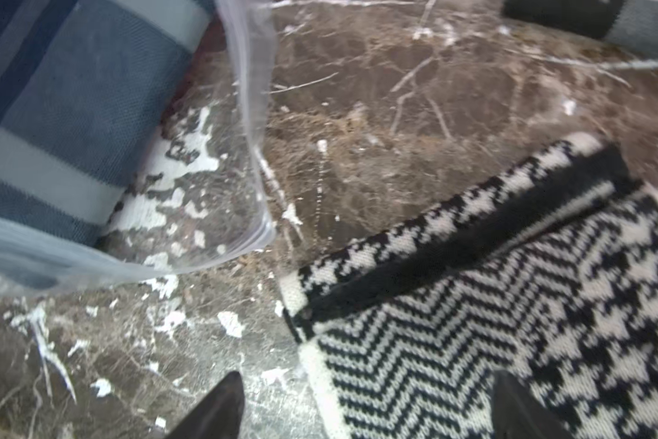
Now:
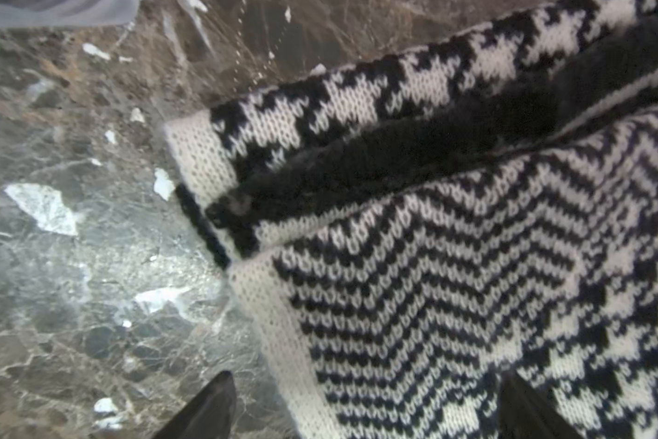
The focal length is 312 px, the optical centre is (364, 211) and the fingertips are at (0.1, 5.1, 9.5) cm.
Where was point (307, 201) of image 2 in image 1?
[337, 310]
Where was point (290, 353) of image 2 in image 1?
[328, 400]
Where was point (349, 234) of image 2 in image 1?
[353, 325]
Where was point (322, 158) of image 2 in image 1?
[345, 288]
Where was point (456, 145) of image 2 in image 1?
[419, 274]
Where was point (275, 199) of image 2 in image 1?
[322, 310]
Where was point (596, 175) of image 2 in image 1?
[498, 283]
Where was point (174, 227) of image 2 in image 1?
[282, 332]
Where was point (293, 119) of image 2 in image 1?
[333, 270]
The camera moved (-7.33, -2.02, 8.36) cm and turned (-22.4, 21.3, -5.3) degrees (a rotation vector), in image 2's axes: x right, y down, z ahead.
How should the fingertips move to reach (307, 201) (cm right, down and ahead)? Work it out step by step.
In image 1: (337, 310)
Lens distortion: small
Corrected for the turn = (337, 310) rotated by (22.4, -21.3, 5.3) degrees = (209, 179)
Disparity in x = 209 − 307 = -98 px
Pixels from centre = 209 − 364 = -155 px
Depth = (focal length × move right − pixels from centre × move ahead) / disparity = (312 × (-7.33) − (-155) × 8.36) / (-98) = (-2286.96 − (-1295.8)) / (-98) = -991.16 / (-98) = 10.1 cm
Right of the camera = (x − centre x) × depth / focal length = (307 − 364) × 10.1 / 312 = -1.8 cm
Down from the camera = (y − centre y) × depth / focal length = (201 − 211) × 10.1 / 312 = -0.3 cm
Offset = (right, down, depth) − fingertips = (-1.8, -0.3, 10.1) − (0.1, 5.1, 9.5) = (-1.9, -5.4, 0.6) cm
Between the fingers? no
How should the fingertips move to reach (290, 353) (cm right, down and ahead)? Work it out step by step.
In image 1: (328, 400)
Lens distortion: small, but non-square pixels can throw off triangulation
Estimated depth ≈ 10.2 cm
Right of the camera ≈ -2.4 cm
Down from the camera ≈ 4.3 cm
Offset = (right, down, depth) − fingertips = (-2.4, 4.3, 10.2) − (0.1, 5.1, 9.5) = (-2.5, -0.8, 0.7) cm
Between the fingers? maybe
